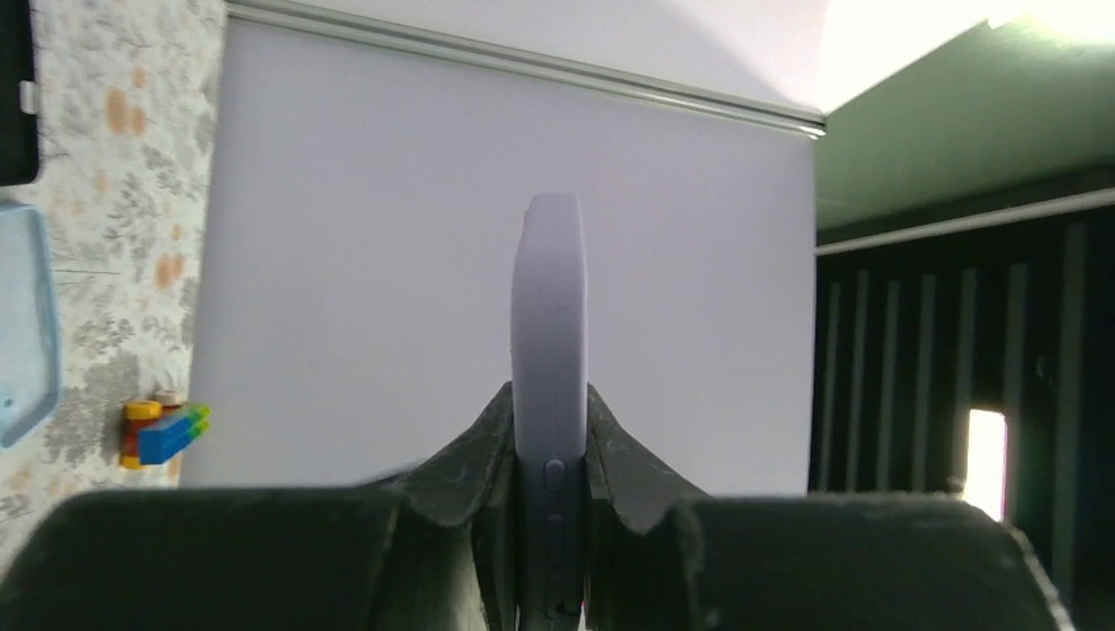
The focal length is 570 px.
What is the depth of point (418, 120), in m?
0.816
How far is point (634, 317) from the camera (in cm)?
89.1
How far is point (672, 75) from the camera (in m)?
0.887
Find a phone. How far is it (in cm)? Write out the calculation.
Pixel: (551, 283)
Edges: (513, 412), (585, 411)
Apparent size = sqrt((585 - 513)^2 + (412 - 411)^2) = 72 px
Actual size: about 1.2 cm
Distance from the camera = focal length * actual size / apparent size = 570 * 1.2 / 72 = 9.5 cm
